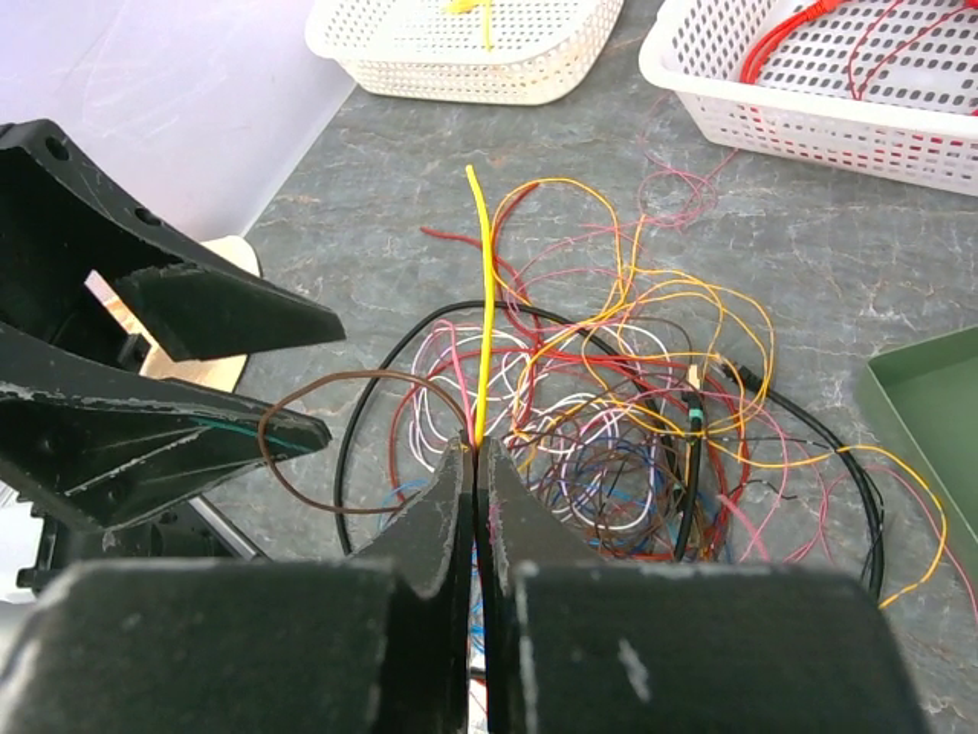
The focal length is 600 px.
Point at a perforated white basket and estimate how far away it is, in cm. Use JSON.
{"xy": [419, 52], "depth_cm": 58.6}
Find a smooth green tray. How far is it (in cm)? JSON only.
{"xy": [919, 389], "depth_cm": 38.9}
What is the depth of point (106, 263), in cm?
22.1
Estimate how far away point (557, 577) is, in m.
0.034
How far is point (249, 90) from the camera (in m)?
0.724
